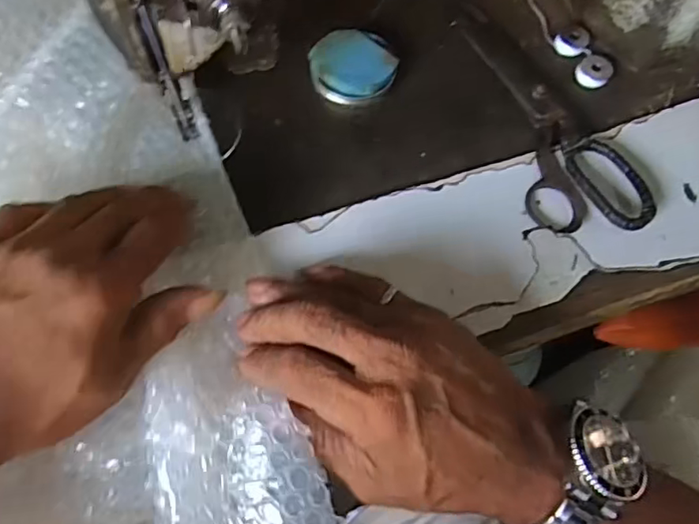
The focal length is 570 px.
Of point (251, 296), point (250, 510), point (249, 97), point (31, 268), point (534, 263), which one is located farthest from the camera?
point (249, 97)

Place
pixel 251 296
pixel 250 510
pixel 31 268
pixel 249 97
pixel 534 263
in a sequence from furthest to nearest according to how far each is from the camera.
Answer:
pixel 249 97 > pixel 534 263 > pixel 251 296 > pixel 250 510 > pixel 31 268

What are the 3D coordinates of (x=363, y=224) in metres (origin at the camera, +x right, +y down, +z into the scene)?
(0.008, -0.022, 0.338)

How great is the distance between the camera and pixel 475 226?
343mm

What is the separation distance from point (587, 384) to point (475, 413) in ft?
2.38

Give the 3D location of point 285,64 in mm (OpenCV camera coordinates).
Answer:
(-44, -135, 382)

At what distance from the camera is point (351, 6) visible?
40.1 centimetres

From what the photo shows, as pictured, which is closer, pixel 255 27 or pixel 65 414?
pixel 65 414

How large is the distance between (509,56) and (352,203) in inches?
6.16

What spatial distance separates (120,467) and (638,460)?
24.0cm

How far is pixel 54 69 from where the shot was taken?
1.026 ft

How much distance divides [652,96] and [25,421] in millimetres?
410

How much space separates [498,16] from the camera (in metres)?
0.41

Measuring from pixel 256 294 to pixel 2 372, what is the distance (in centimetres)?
12.4

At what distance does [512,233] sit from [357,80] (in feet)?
0.45

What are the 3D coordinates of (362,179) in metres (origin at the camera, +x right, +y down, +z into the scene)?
(0.008, -0.052, 0.355)

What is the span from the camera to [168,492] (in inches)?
10.40

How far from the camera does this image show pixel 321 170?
13.98 inches

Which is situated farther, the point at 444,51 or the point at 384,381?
the point at 444,51

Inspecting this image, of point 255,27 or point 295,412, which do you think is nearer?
point 295,412

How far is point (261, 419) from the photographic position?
26.8 centimetres

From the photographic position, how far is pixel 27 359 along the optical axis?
22.8 cm

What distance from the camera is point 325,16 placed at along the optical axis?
1.306 ft
